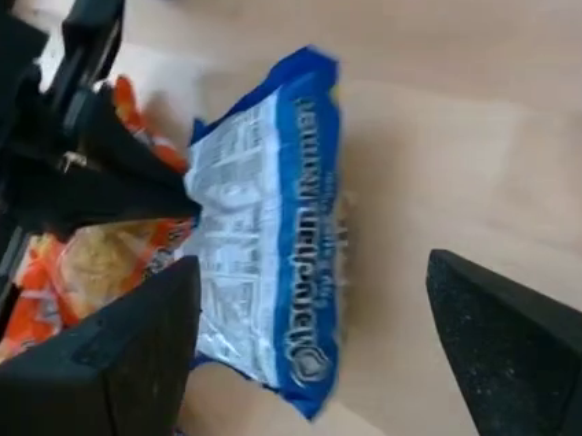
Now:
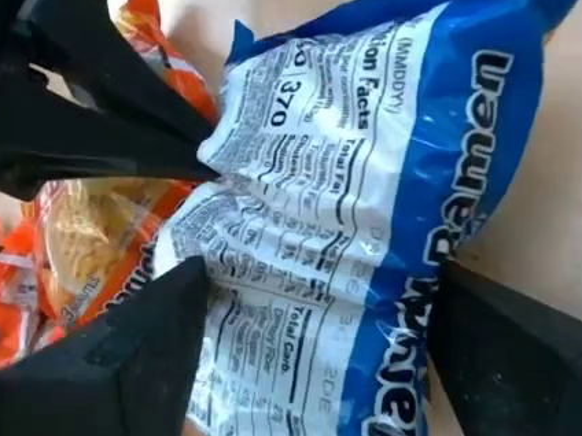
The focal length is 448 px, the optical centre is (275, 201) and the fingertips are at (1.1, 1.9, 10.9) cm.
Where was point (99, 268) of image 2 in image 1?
[114, 285]
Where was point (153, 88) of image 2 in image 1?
[146, 159]
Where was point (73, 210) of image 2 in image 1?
[91, 247]
